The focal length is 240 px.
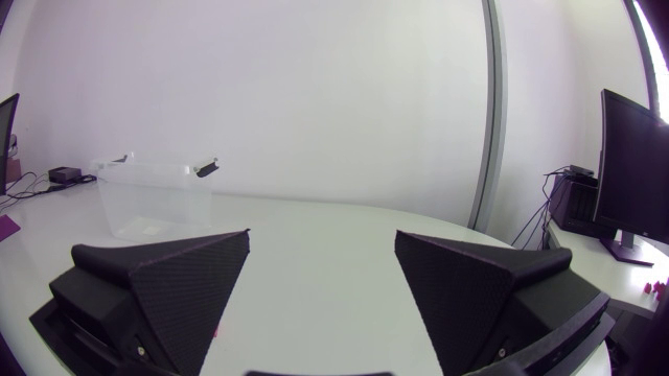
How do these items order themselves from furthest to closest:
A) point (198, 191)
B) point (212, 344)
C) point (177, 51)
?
1. point (177, 51)
2. point (198, 191)
3. point (212, 344)

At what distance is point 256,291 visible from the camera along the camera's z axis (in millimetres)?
328

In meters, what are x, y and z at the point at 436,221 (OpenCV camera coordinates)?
(0.348, 0.144, 0.679)

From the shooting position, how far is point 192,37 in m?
0.667

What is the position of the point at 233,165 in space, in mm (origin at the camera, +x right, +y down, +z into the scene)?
(-317, -36, 782)

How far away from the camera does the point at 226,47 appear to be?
0.691m

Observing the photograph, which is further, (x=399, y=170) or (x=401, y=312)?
(x=399, y=170)

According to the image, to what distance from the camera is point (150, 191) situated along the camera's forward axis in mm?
353

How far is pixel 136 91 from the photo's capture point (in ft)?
2.250

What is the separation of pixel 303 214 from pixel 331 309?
1.263 ft

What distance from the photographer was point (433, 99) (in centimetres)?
77.9

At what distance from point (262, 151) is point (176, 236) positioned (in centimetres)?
41.9

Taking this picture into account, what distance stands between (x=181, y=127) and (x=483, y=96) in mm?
1187

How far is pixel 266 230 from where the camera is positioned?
1.812 ft

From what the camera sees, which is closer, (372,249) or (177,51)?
(372,249)

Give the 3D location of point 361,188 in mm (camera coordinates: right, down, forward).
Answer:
(127, 44, 830)

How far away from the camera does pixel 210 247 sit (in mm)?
69

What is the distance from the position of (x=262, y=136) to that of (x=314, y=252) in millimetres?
455

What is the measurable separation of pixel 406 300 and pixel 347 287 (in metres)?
0.099

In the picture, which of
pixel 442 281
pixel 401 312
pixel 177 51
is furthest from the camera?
pixel 177 51

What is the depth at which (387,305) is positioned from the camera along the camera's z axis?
31.7 cm

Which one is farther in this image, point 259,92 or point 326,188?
point 326,188

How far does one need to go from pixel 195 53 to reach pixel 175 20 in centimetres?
20.9
